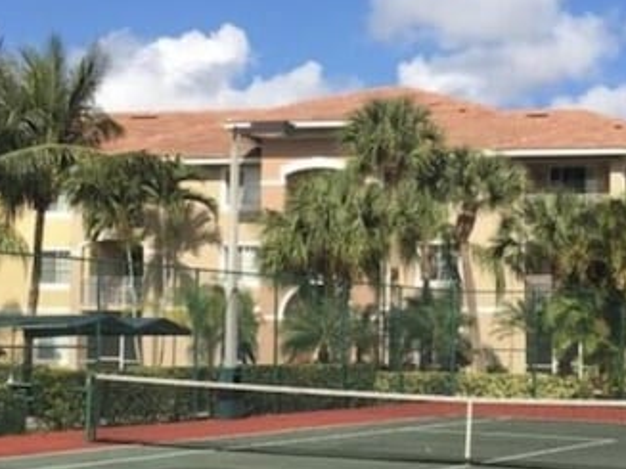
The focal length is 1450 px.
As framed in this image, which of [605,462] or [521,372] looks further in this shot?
[521,372]

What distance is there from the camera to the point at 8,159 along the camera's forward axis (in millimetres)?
31764

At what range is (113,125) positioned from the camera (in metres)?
39.9

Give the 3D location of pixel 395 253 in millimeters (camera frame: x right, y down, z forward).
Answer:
(2255, 524, 39762)

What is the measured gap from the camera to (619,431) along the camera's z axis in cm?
2681

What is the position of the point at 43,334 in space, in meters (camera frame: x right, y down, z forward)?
(-4.32, 1.60, 23.44)

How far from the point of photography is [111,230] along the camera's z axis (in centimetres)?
4628

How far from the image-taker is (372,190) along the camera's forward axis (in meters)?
39.9

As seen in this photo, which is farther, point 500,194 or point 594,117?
point 594,117

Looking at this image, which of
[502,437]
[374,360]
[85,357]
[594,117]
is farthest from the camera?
[594,117]

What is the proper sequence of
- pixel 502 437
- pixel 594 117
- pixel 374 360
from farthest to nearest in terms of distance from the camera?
pixel 594 117 > pixel 374 360 > pixel 502 437

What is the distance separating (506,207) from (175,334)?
669 inches

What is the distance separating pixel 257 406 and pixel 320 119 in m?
18.4

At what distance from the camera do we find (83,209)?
43073 millimetres

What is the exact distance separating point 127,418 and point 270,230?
15.4m

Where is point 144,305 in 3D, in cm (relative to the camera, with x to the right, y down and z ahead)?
(-422, 178, 3659)

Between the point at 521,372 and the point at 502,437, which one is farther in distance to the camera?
the point at 521,372

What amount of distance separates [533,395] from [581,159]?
11.3 metres

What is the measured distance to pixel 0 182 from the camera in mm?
32101

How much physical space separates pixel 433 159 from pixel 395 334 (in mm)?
7232

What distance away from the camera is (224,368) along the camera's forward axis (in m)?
28.7

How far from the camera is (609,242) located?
116 feet

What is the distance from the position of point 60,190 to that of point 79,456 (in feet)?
57.0
